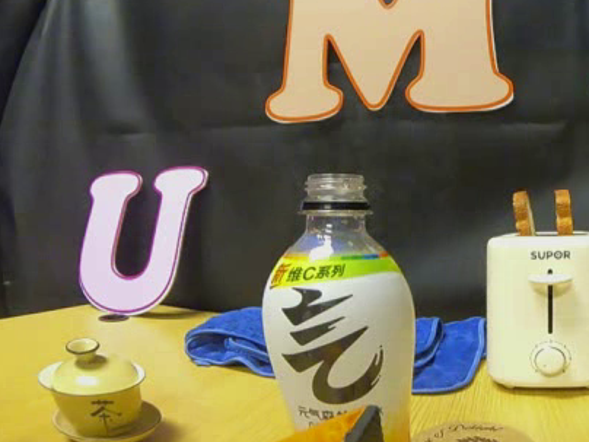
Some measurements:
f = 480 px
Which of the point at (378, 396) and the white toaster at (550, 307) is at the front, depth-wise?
point at (378, 396)
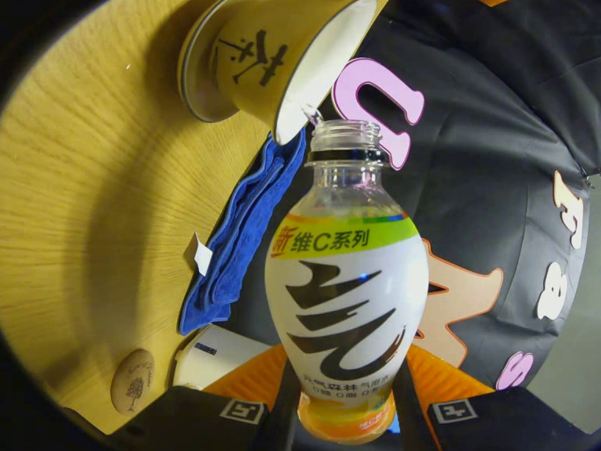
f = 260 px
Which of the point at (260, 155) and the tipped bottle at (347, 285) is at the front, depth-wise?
tipped bottle at (347, 285)
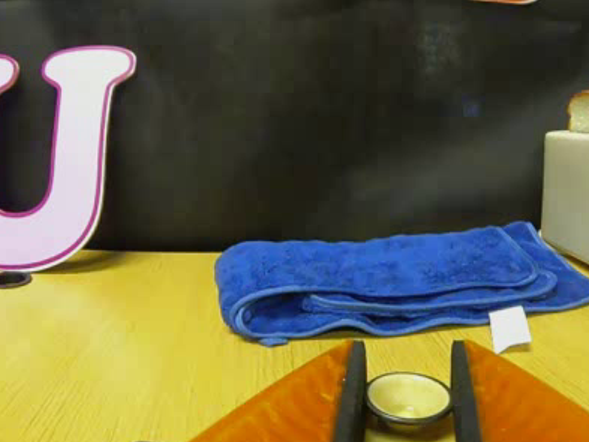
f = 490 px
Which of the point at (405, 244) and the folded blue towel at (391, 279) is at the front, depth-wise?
folded blue towel at (391, 279)
